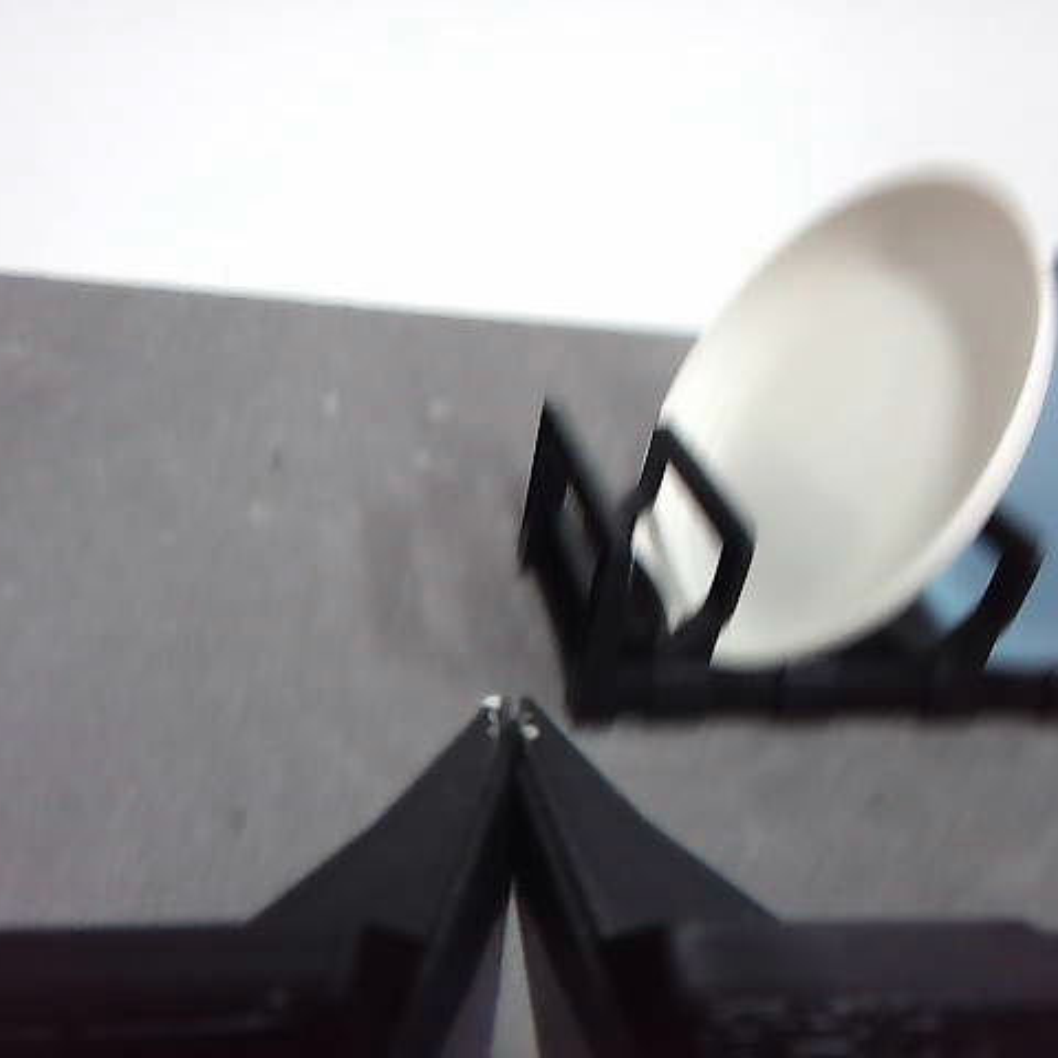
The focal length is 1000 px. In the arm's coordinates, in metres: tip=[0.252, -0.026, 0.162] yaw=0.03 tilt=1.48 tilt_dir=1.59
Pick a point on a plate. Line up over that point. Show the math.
Plate: at (867, 406)
Going straight down, the gripper lands: below the image
Error right in the image ≈ 0.150 m
Error up in the image ≈ 0.282 m
Image right, in the arm's axes = (cos(yaw), sin(yaw)) = (cos(0.03), sin(0.03)) = (1.000, 0.030)
Image up, in the arm's axes = (-sin(yaw), cos(yaw)) = (-0.030, 1.000)
Move = error right × image right + error up × image up = 0.150 × (1.000, 0.030) + 0.282 × (-0.030, 1.000) = (0.142, 0.286) m
Goal = tip + move = (0.252, -0.026) + (0.142, 0.286) = (0.394, 0.260) m
Distance to move = √(0.142² + 0.286²) = 0.319 m
Lined up already (within 0.02 m)? 0.319 ≥ 0.02, so no
